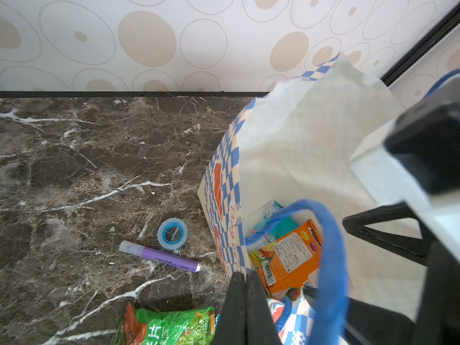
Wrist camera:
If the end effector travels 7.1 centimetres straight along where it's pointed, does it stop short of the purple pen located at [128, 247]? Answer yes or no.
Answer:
yes
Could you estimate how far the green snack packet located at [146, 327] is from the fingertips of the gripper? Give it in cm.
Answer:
My estimate: 26.0 centimetres.
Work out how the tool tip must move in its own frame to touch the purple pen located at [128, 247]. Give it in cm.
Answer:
You'd move 18.9 centimetres left, 15.6 centimetres down and 16.6 centimetres forward.
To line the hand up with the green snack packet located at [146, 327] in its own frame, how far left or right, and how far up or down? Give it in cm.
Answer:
Go 13.4 centimetres left and 20.7 centimetres down.
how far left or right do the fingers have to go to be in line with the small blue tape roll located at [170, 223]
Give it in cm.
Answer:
Something like 12.9 centimetres left.
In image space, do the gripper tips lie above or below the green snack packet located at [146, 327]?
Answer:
The gripper tips appear above the green snack packet located at [146, 327] in the photo.
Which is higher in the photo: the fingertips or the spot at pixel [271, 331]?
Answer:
In the photo, the fingertips appear higher than the spot at pixel [271, 331].
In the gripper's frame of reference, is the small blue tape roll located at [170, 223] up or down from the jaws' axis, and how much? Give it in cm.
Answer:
Move the gripper 13.9 centimetres down.
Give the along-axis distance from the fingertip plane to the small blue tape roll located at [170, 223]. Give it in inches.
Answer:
Approximately 7.9 inches.
